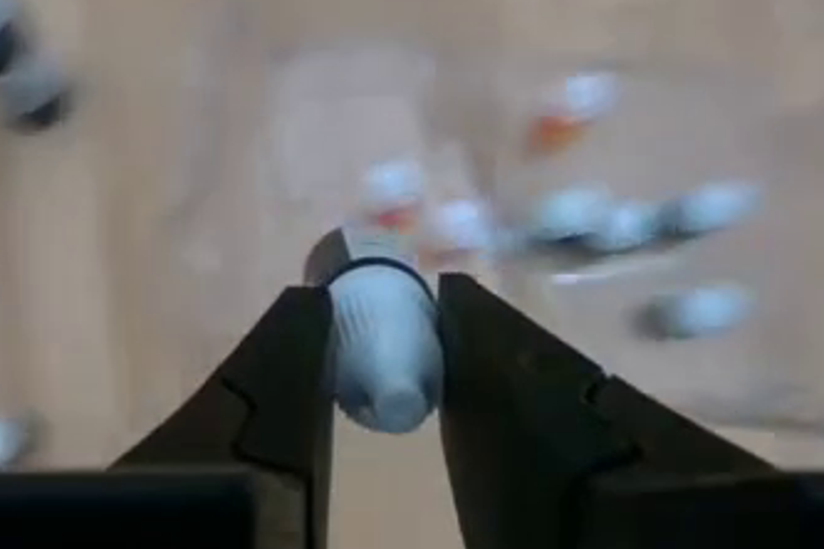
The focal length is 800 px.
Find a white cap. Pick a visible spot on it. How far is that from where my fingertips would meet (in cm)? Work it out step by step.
Where the fingertips would meet: at (378, 305), depth ≈ 10.9 cm
White cap: at (703, 312), depth ≈ 32.4 cm
Forward = object depth − fingertip depth = 32.4 − 10.9 = 21.5 cm
Right of the fingertips ≈ 15.4 cm
Down from the fingertips ≈ 4.0 cm
Total distance = √(forward² + right² + down²) = √(21.5² + 15.4² + 4.0²) = 26.7 cm
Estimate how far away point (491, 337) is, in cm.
8.3
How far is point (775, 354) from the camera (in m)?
0.326
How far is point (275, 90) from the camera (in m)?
0.370
